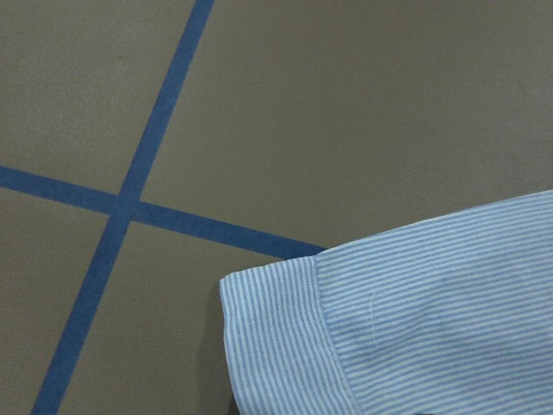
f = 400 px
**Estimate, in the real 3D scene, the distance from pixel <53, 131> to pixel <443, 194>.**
distance from pixel <53, 131> to pixel <443, 194> is roughly 7.6 inches

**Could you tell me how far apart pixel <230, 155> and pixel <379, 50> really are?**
A string stretched from pixel <230, 155> to pixel <379, 50> would measure 4.1 inches.

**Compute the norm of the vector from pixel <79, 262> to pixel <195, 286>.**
The distance separating pixel <79, 262> and pixel <195, 286> is roughly 2.1 inches.

